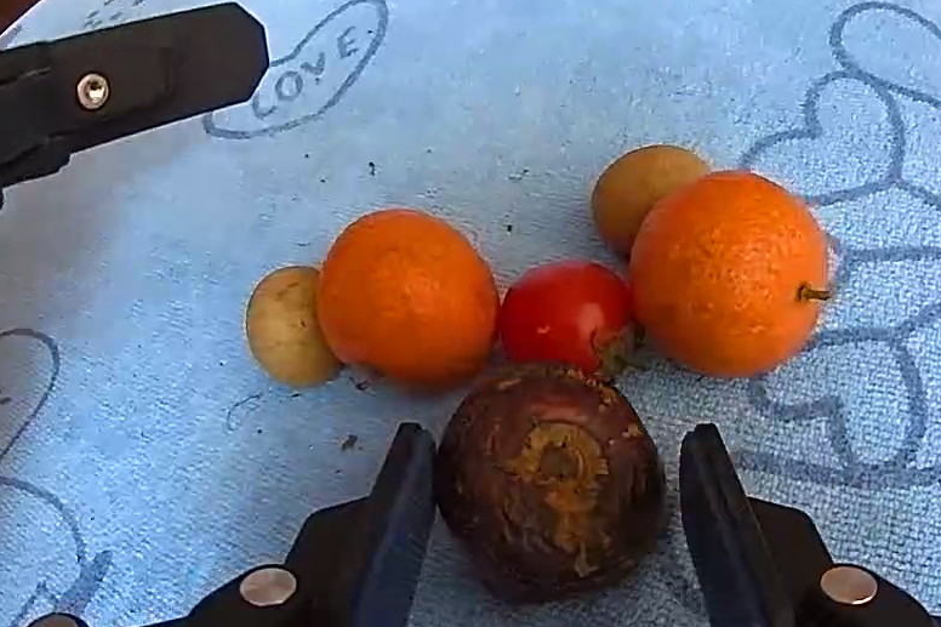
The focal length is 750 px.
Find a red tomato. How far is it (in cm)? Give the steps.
Position in the image: (570, 311)
Edges: (502, 303), (633, 325)
Apparent span = √((633 − 502)² + (325 − 303)²) = 133 px
Real span ≈ 2.6 cm
Distance from the camera = focal length × real span / apparent span = 750 × 2.6 / 133 = 14.7 cm
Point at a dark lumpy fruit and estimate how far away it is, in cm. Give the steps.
Position in the image: (549, 469)
Edges: (485, 380), (612, 583)
Apparent span = √((612 − 485)² + (583 − 380)²) = 239 px
Real span ≈ 3.9 cm
Distance from the camera = focal length × real span / apparent span = 750 × 3.9 / 239 = 12.2 cm
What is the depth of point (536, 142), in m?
0.204
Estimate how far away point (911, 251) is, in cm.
15.5
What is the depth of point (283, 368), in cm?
15.5
